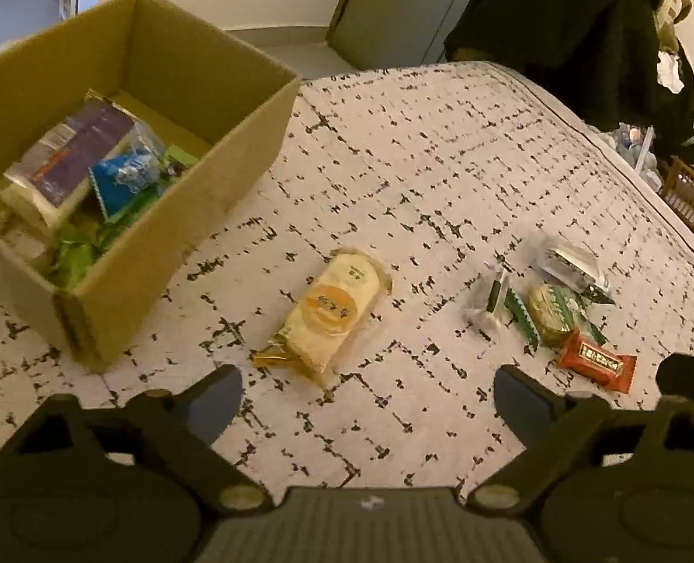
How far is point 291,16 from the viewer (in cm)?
131.8

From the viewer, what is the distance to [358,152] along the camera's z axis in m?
0.362

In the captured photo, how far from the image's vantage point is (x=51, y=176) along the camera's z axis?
19.1cm

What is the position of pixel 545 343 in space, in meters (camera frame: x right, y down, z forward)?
(0.145, 0.046, 0.294)

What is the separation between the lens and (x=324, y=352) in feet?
0.730

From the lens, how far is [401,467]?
214 mm

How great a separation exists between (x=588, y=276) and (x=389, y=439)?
8.31 inches

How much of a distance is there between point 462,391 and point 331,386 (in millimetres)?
82

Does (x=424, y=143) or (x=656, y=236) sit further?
(x=656, y=236)

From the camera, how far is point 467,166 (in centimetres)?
40.2

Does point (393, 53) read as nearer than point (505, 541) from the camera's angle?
No

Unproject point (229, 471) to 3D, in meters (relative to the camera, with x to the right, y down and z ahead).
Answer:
(-0.020, 0.032, 0.067)

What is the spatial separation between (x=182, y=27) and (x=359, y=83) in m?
0.222

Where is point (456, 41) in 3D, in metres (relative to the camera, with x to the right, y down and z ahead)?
(0.197, -0.442, 0.697)

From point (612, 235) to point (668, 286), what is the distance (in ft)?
0.318

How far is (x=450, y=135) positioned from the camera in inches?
17.06

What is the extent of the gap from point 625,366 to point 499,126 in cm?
32.0

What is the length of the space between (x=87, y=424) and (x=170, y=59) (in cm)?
27.7

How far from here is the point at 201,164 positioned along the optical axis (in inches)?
7.07

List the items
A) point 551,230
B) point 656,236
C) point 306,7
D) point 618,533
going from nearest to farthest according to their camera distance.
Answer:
point 618,533 → point 551,230 → point 656,236 → point 306,7

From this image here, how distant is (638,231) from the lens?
1.467 feet

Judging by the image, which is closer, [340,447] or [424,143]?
[340,447]

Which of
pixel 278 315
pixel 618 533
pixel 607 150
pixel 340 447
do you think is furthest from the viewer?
pixel 607 150
